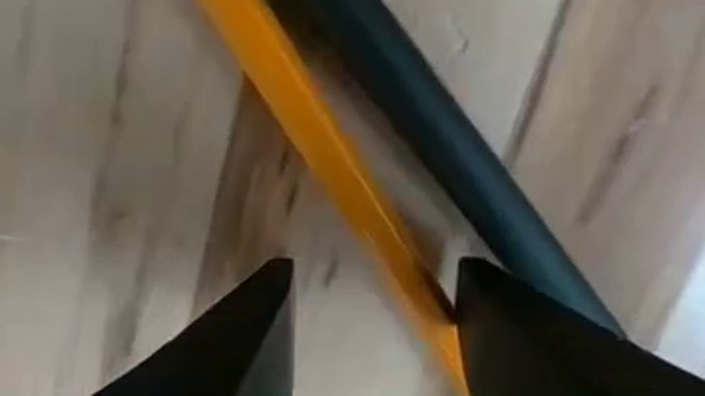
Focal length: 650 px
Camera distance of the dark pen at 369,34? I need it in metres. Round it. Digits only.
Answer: 0.09
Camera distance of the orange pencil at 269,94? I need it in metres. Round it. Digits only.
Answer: 0.09
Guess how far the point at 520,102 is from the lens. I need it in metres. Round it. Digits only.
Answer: 0.10
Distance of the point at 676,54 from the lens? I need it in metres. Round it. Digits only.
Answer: 0.11
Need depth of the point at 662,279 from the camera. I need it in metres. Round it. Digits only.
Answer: 0.12
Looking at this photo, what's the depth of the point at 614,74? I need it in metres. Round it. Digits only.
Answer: 0.11
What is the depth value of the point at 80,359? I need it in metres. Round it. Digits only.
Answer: 0.11
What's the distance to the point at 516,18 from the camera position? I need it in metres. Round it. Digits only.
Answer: 0.10
